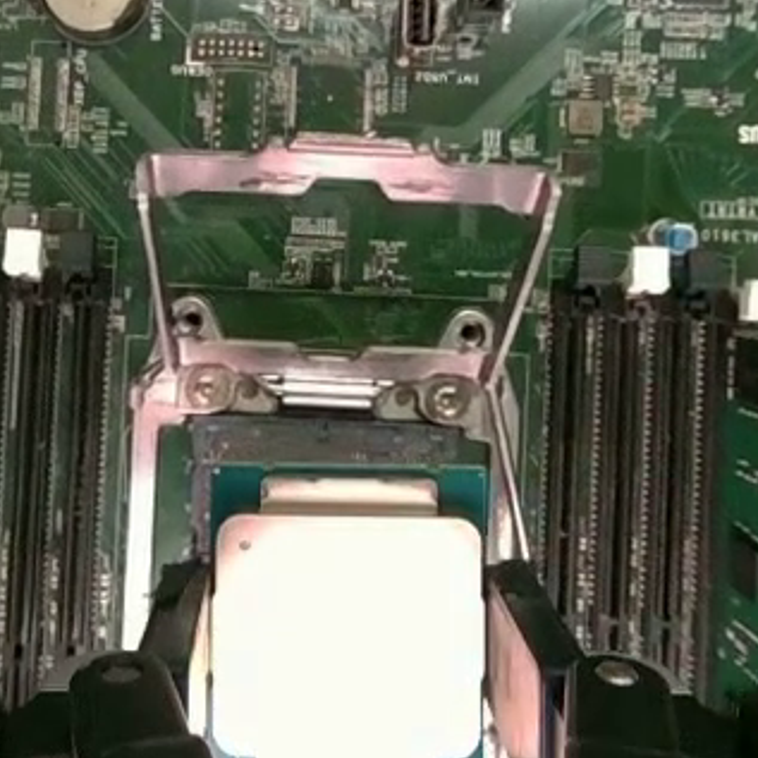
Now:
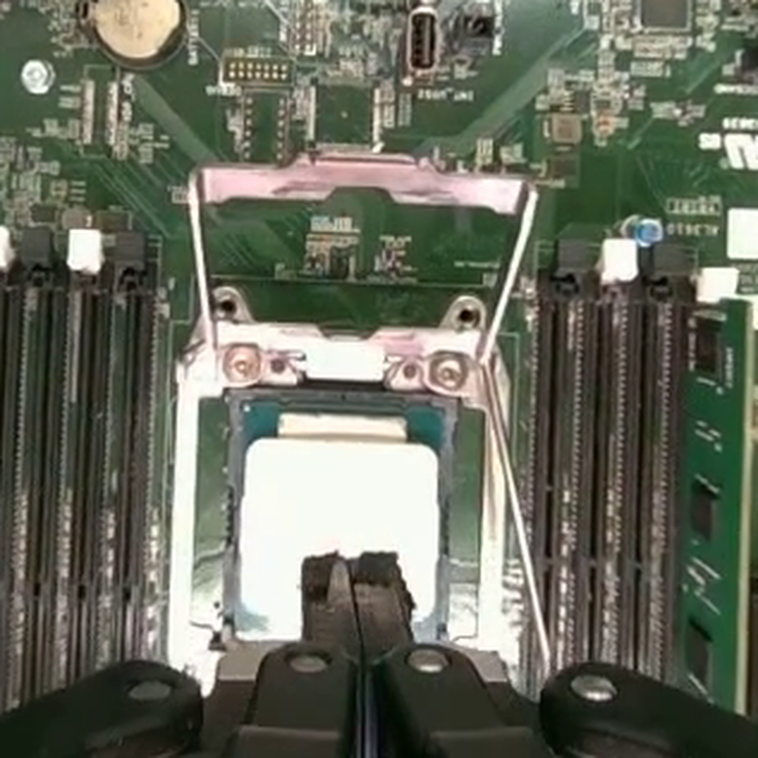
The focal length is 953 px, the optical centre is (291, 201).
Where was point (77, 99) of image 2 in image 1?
[22, 78]
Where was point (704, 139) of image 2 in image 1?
[743, 132]
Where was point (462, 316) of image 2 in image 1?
[464, 334]
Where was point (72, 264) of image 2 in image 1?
[10, 268]
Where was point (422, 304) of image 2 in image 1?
[417, 319]
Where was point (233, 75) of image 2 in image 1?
[202, 52]
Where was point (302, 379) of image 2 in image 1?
[277, 405]
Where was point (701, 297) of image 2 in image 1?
[745, 315]
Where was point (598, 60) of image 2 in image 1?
[623, 40]
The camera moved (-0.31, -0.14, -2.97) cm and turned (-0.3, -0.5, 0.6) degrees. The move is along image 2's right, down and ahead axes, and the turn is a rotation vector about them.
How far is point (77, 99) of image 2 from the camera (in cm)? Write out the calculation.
Same point in image 1: (22, 78)
Lens distortion: small
Without the rotation = (22, 78) rotated by (0.3, 0.5, -0.6) degrees = (29, 76)
Shift in x = 29 - 77 = -48 px
Pixels from centre = 29 - 291 = -262 px
Depth = (focal length × move right - pixels from centre × move ahead) / shift = (953 × (-0.31) - (-262) × (-2.97)) / (-48) = (-295.43 - 778.14) / (-48) = -1073.57 / (-48) = 22.4 cm
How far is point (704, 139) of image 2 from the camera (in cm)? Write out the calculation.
Same point in image 1: (743, 132)
Lens distortion: small
Without the rotation = (743, 132) rotated by (0.3, 0.5, -0.6) degrees = (753, 122)
Shift in x = 753 - 704 = 49 px
Pixels from centre = 753 - 291 = 462 px
Depth = (focal length × move right - pixels from centre × move ahead) / shift = (953 × (-0.31) - 462 × (-2.97)) / 49 = (-295.43 - (-1372.14)) / 49 = 1076.71 / 49 = 22.0 cm
